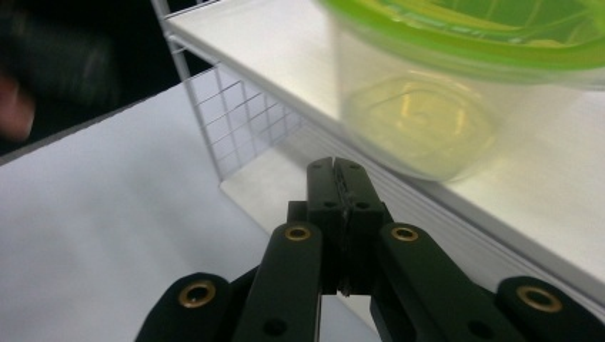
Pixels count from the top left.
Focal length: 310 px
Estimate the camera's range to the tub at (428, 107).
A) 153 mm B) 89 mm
A

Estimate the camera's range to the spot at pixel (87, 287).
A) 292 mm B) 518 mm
A

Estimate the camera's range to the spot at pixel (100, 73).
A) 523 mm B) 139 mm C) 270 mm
B

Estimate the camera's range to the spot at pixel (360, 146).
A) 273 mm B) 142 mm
B

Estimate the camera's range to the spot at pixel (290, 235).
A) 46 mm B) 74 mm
B

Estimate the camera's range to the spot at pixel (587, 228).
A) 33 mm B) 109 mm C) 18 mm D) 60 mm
B

